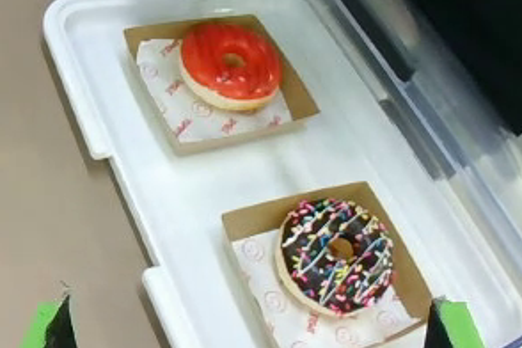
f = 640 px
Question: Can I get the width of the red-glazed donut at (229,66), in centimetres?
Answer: The red-glazed donut at (229,66): about 9.1 centimetres.

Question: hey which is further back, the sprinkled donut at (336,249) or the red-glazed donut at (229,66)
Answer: The red-glazed donut sits farther back.

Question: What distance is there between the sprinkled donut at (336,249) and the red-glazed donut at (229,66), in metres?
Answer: The distance is about 0.193 metres.

